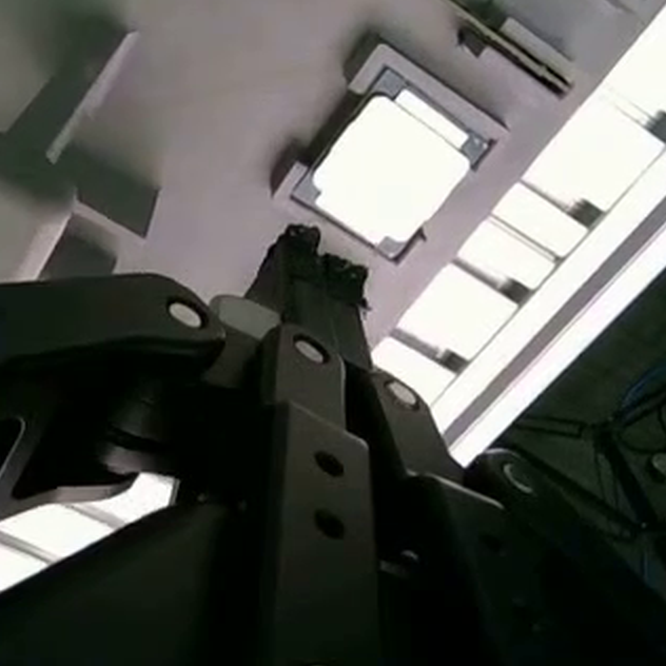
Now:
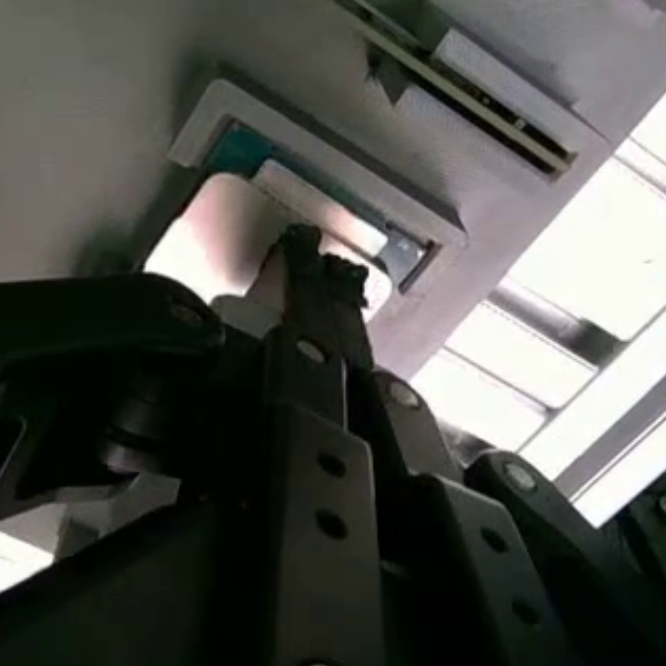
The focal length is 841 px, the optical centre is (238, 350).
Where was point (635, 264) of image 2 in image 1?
[610, 160]
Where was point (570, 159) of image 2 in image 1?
[570, 86]
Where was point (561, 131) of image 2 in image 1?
[567, 71]
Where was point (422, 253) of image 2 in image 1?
[486, 146]
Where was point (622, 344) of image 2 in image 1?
[603, 213]
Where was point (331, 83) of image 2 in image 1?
[437, 48]
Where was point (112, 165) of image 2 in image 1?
[308, 95]
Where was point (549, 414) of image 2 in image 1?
[557, 261]
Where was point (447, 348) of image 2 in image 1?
[495, 215]
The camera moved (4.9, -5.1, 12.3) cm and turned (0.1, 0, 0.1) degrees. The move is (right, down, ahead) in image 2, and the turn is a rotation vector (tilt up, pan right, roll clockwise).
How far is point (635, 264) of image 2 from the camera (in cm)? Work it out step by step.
In image 1: (610, 160)
Lens distortion: small
With the camera's turn undone = (610, 160) rotated by (-0.1, 0, -0.1) degrees = (610, 161)
Parallax in y = 161 - 264 = -103 px
Pixels from centre = 161 - 350 = -189 px
Depth = (focal length × move down - pixels from centre × move ahead) / parallax = (841 × (-5.1) - (-189) × 12.3) / (-103) = (-4289.1 - (-2324.7)) / (-103) = -1964.4 / (-103) = 19.1 cm
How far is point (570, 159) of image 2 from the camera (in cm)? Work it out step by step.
In image 1: (570, 86)
Lens distortion: small
With the camera's turn undone = (570, 86) rotated by (-0.1, 0, -0.1) degrees = (569, 87)
Parallax in y = 87 - 159 = -72 px
Pixels from centre = 87 - 350 = -263 px
Depth = (focal length × move down - pixels from centre × move ahead) / parallax = (841 × (-5.1) - (-263) × 12.3) / (-72) = (-4289.1 - (-3234.9)) / (-72) = -1054.2 / (-72) = 14.6 cm
